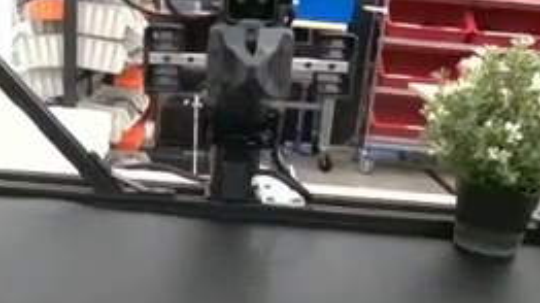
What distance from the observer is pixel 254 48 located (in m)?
0.573

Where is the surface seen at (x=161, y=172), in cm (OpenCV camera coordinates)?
(-14.9, 2.9, 90.6)

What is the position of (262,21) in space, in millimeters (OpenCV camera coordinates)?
(-9, -112, 608)

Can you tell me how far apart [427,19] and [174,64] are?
429.5 cm

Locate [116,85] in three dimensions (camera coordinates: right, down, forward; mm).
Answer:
(-718, -300, 3104)

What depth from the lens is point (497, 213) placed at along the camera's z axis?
0.695 m

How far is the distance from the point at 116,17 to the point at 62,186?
2125 millimetres

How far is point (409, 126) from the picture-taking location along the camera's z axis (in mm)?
4833

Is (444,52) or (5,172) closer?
(5,172)

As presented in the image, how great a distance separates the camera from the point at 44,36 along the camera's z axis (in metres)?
2.749

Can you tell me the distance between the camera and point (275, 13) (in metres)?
0.608

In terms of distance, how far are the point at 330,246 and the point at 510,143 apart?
0.198 m

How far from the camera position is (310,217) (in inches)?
29.83

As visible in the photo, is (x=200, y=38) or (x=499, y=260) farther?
(x=499, y=260)

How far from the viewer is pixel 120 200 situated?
29.29 inches

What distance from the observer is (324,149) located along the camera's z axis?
482.2 centimetres

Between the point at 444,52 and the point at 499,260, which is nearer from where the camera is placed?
the point at 499,260

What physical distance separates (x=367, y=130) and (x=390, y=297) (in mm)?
4266

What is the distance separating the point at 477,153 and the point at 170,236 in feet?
1.014

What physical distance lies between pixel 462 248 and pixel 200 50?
352 mm

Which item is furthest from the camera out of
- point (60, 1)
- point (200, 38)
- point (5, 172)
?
point (60, 1)

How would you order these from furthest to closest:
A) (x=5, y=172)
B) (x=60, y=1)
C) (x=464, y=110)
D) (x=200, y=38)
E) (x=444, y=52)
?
(x=444, y=52)
(x=60, y=1)
(x=5, y=172)
(x=464, y=110)
(x=200, y=38)

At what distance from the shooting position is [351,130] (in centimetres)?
497.2
